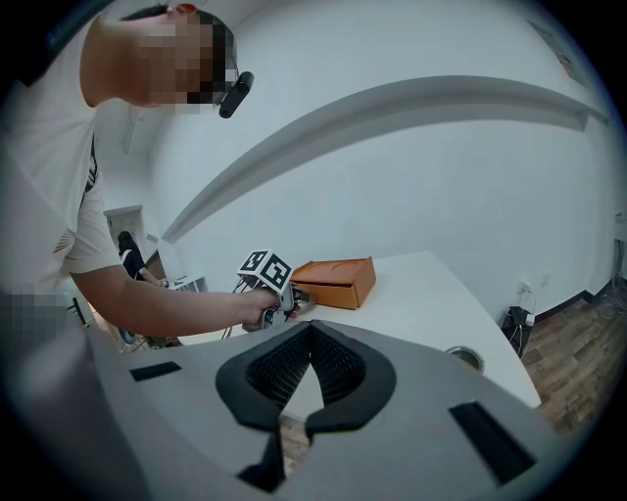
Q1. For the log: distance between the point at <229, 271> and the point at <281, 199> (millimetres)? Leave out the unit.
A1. 924

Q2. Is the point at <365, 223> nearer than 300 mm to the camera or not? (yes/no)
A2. No.

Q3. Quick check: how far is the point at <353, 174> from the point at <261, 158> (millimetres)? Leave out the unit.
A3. 600

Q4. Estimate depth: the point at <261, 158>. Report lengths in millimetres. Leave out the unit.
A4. 844

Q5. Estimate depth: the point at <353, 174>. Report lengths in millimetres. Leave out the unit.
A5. 689

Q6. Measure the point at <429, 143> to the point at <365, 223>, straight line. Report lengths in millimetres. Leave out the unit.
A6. 511

